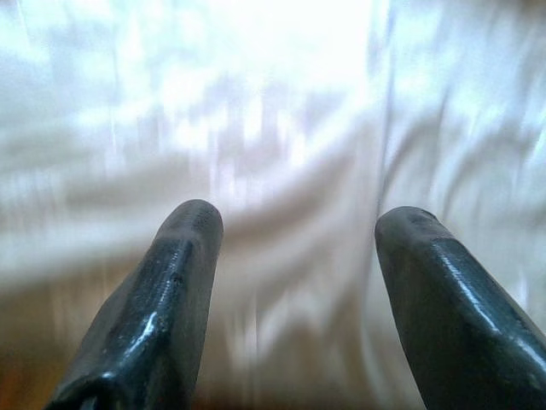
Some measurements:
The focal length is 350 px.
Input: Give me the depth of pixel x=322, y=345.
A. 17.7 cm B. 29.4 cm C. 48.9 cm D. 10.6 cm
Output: B
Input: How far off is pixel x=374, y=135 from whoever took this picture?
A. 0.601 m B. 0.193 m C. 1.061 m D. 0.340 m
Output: D
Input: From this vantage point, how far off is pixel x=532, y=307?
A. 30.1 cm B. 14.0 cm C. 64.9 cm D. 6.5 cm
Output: A
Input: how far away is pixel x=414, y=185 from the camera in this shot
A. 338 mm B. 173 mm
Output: A
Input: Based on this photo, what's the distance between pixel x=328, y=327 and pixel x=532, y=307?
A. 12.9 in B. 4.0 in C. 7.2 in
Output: C
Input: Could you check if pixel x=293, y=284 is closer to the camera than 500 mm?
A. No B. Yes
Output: B
